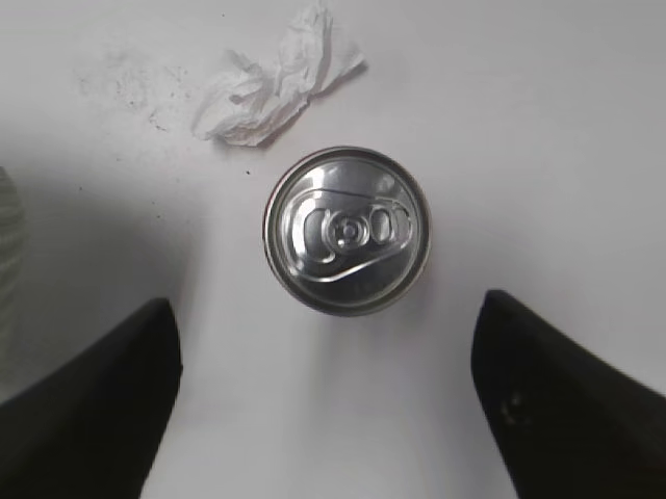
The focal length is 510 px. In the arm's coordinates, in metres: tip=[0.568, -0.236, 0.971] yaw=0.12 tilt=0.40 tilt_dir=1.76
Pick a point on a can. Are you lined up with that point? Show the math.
Can: pixel (348, 215)
Going straight down, the gripper lands at: (331, 307)
Offset right in the picture ≈ 0.005 m
Offset up in the picture ≈ 0.030 m
Picture right, in the arm's axes = (cos(yaw), sin(yaw)) = (cos(0.12), sin(0.12)) = (0.993, 0.120)
Picture up, in the arm's axes = (-sin(yaw), cos(yaw)) = (-0.120, 0.993)
Move = offset right · picture right + offset up · picture up = 0.005 · (0.993, 0.120) + 0.030 · (-0.120, 0.993) = (0.001, 0.030) m
Goal = tip + move = (0.568, -0.236) + (0.001, 0.030) = (0.569, -0.206) m
Length of the move = √(0.001² + 0.030²) = 0.030 m
Lined up (within 0.02 m)? 0.030 ≥ 0.02, so no
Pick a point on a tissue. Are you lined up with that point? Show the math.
Tissue: pixel (251, 101)
Going straight down, the gripper lands at: (331, 307)
Offset right in the picture ≈ -0.043 m
Offset up in the picture ≈ 0.090 m
Picture right, in the arm's axes = (cos(yaw), sin(yaw)) = (cos(0.12), sin(0.12)) = (0.993, 0.120)
Picture up, in the arm's axes = (-sin(yaw), cos(yaw)) = (-0.120, 0.993)
Move = offset right · picture right + offset up · picture up = -0.043 · (0.993, 0.120) + 0.090 · (-0.120, 0.993) = (-0.053, 0.084) m
Goal = tip + move = (0.568, -0.236) + (-0.053, 0.084) = (0.515, -0.152) m
Length of the move = √((-0.053)² + 0.084²) = 0.099 m
Lined up (within 0.02 m)? 0.099 ≥ 0.02, so no
